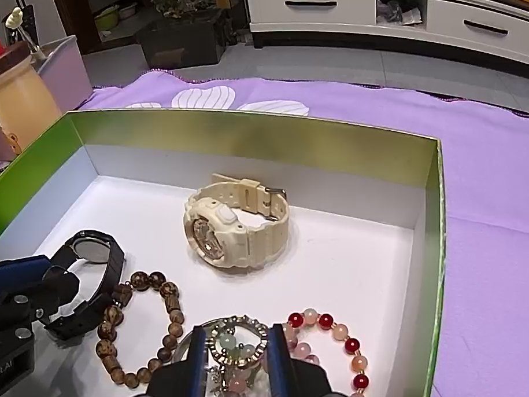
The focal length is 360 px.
Width of the cream watch at (217, 236) please.
6.1 centimeters

Which is farther from the spot the photo was taken from, the black watch at (95, 247) or the cream watch at (217, 236)?
The black watch

